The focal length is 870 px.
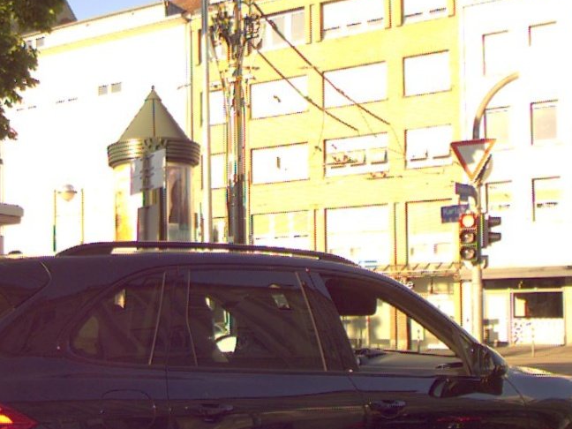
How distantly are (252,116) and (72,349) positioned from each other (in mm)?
41244

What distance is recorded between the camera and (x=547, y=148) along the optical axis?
3877 cm

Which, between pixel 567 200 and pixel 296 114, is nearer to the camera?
pixel 567 200

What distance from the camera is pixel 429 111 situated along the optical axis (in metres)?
40.8

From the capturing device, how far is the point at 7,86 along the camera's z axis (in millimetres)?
10149

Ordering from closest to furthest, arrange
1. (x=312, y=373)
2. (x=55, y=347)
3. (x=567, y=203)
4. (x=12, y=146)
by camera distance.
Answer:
(x=55, y=347) < (x=312, y=373) < (x=567, y=203) < (x=12, y=146)

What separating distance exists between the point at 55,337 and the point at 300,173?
39808 millimetres

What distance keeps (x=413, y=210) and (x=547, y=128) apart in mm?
8628

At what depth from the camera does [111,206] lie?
1552 centimetres

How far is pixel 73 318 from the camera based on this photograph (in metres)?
3.10

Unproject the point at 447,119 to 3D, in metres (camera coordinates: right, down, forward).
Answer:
(6.69, -3.89, 40.46)

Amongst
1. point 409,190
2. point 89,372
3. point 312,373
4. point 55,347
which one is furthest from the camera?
point 409,190

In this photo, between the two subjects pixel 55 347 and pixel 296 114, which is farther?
pixel 296 114

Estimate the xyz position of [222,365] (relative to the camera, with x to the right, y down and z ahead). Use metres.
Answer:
(-0.26, 0.59, 3.49)

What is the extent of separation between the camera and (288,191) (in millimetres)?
42966

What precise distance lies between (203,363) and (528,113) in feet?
136

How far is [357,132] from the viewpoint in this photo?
42.2 m

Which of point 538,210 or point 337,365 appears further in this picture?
point 538,210

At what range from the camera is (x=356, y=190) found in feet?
137

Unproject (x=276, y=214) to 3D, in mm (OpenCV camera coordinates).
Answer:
(-616, 31, 43299)

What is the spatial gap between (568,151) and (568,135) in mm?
605

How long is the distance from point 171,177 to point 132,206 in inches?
125

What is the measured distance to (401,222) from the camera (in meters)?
40.9
